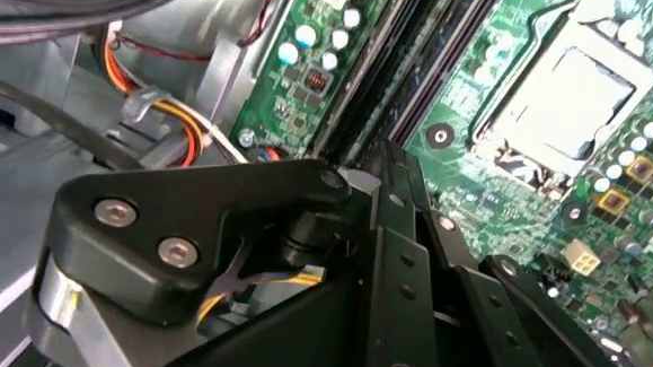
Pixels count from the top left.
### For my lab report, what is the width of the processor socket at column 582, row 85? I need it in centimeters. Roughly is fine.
5 centimeters.

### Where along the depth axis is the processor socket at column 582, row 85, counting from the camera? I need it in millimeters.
180 millimeters.

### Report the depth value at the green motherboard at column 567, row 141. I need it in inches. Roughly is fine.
7 inches.

